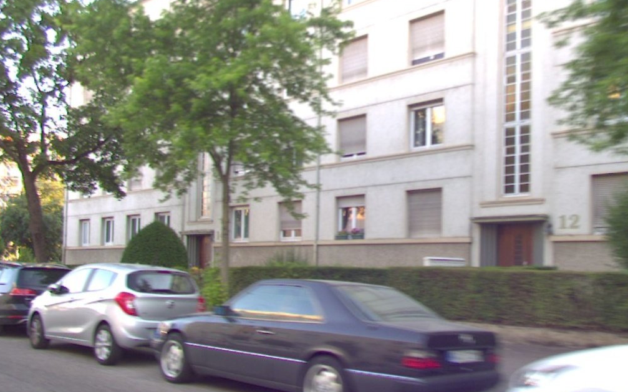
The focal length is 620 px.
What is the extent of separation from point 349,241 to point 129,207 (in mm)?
17412

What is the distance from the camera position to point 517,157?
19429mm

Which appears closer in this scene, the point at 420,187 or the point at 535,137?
the point at 535,137

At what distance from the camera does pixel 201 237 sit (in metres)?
32.3

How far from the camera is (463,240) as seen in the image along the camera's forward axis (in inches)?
787

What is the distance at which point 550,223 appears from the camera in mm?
17974

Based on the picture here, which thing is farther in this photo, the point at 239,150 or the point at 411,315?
the point at 239,150

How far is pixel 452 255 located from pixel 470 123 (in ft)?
14.1

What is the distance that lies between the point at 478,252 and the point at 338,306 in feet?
47.9

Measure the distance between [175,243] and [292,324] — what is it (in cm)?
1963

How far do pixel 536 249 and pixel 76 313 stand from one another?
1348 centimetres

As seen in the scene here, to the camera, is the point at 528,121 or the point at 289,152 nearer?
the point at 289,152

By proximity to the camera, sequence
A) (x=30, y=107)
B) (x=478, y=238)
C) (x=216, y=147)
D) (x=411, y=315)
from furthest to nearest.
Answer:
(x=30, y=107), (x=478, y=238), (x=216, y=147), (x=411, y=315)

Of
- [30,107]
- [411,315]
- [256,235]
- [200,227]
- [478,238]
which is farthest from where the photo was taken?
[200,227]

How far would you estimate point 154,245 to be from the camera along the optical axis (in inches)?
971

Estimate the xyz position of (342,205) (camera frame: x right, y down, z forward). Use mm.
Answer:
(1168, 392, 24608)

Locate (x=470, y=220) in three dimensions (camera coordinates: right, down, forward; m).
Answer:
(5.06, 0.77, 19.61)

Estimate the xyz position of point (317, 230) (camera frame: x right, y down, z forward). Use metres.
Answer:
(0.19, 1.37, 25.18)

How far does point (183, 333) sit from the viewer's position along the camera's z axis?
25.3 ft

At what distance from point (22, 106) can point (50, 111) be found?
4.92 ft

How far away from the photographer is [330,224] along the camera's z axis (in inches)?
973

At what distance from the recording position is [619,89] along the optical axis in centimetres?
620

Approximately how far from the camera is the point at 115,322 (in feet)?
29.9
